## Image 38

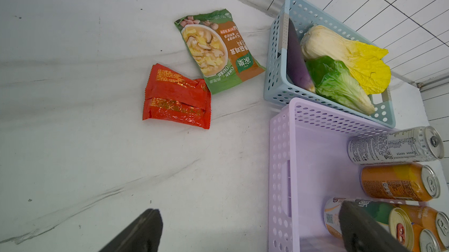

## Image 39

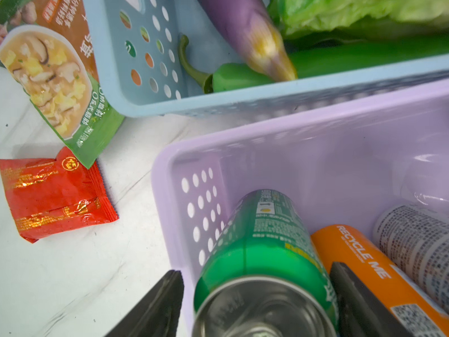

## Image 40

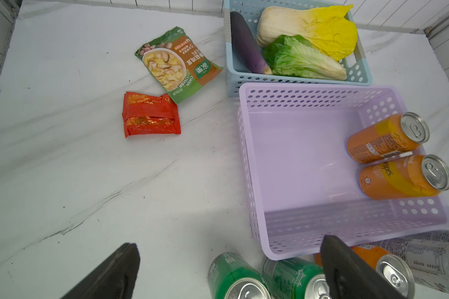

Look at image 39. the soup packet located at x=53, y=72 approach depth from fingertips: 12.2 cm
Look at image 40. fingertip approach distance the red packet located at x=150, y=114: 25.1 cm
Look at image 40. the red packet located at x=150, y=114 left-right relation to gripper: left
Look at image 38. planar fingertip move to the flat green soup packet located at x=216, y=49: left by 3.9 cm and up by 3.6 cm
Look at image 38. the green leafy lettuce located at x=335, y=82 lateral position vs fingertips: right by 18.0 cm
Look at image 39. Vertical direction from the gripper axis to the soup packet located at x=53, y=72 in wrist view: up
